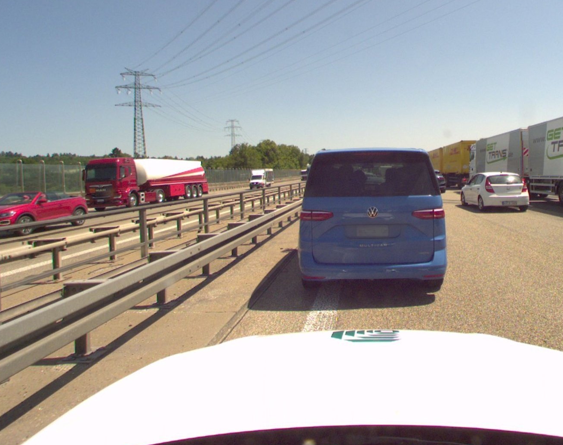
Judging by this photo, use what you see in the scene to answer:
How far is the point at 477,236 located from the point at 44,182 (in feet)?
110

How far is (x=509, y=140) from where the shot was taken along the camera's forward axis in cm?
2062

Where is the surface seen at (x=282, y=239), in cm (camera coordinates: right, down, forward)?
(12, 35, 950)

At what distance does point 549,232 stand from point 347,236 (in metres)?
7.14

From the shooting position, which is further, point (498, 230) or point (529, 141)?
point (529, 141)

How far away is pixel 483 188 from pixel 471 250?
312 inches

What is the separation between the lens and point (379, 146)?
5218mm

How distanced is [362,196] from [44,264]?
701cm

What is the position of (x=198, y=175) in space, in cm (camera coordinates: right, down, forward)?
(-715, -442, 4038)

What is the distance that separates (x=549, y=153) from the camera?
52.0 ft

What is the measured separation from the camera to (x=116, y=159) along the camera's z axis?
97.5 feet

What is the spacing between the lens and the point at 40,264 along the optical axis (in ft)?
30.2

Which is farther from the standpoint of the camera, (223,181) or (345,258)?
(223,181)

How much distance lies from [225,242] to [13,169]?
31.6 metres

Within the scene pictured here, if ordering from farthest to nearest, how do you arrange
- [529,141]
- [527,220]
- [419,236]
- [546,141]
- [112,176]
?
[112,176], [529,141], [546,141], [527,220], [419,236]

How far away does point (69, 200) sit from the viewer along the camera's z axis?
60.0 ft

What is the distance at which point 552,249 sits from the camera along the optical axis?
725cm

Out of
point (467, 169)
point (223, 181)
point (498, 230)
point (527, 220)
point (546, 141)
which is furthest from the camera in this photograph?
point (223, 181)

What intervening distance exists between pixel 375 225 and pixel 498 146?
70.4ft

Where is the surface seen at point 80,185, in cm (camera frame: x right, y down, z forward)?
(-1622, -328, 3858)

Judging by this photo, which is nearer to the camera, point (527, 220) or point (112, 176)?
point (527, 220)

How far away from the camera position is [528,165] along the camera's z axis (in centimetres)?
1795

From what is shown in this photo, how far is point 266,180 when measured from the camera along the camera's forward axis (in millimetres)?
67675
